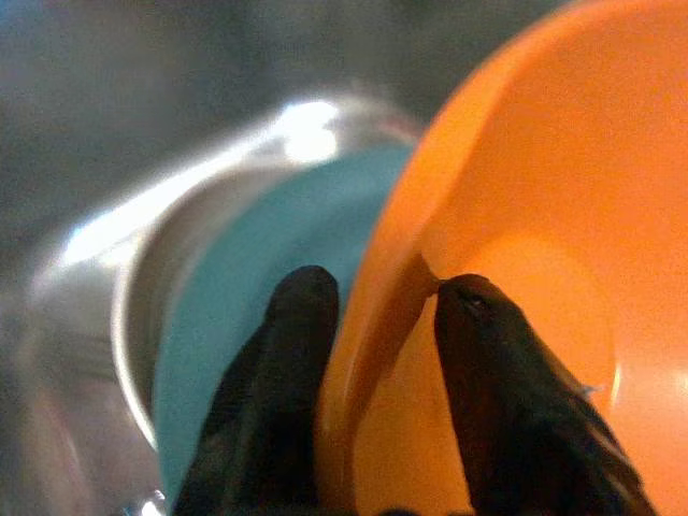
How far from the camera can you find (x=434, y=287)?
9.9 centimetres

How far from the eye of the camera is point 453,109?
0.248 ft

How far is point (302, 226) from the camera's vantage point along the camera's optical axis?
0.672ft

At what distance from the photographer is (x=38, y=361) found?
245mm

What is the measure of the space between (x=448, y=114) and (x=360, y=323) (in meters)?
0.040

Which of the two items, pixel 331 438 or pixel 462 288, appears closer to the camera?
pixel 331 438

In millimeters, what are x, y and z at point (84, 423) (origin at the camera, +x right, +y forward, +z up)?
(-139, 227, -88)

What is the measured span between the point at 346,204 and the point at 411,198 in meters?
0.148

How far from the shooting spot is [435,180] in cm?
7.2

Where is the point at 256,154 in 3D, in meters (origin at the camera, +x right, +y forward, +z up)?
(-0.066, 0.315, 0.075)

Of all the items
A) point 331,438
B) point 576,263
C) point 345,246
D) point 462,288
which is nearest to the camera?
point 331,438

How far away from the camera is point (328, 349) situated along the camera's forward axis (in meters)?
0.070

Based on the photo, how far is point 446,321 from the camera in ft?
0.295

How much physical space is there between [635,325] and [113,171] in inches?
11.61

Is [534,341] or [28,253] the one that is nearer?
[534,341]

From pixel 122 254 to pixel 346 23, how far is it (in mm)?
210

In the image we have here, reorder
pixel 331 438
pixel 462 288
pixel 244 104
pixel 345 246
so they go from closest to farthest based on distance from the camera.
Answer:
pixel 331 438, pixel 462 288, pixel 345 246, pixel 244 104

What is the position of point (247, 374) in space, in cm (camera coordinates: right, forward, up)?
(-1.5, 6.4, -1.8)

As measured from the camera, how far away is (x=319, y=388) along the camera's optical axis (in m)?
0.063

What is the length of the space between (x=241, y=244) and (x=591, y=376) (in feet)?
0.468

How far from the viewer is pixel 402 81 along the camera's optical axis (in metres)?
0.299

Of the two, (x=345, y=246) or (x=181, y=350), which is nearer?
(x=181, y=350)

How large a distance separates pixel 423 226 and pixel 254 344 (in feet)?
0.110
